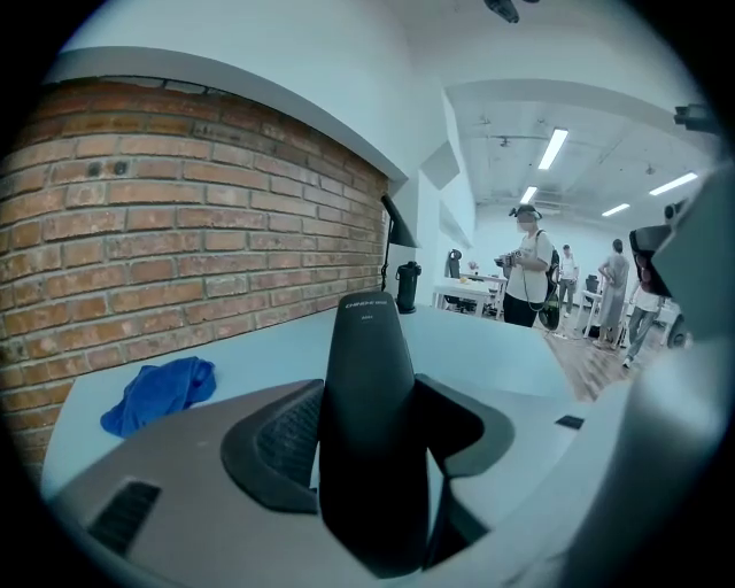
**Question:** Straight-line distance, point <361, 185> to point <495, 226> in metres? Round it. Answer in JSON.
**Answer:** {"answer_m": 5.44}

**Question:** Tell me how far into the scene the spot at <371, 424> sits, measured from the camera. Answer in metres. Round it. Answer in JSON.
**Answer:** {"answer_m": 0.08}

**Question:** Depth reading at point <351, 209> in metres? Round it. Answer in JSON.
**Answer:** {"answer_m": 0.72}

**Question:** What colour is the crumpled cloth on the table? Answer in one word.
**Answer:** Blue

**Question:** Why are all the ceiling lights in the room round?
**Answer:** They aren't round; they're long and straight.

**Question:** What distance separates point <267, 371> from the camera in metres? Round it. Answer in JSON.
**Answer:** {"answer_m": 0.31}

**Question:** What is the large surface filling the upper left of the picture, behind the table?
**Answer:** It is a wall made of bricks.

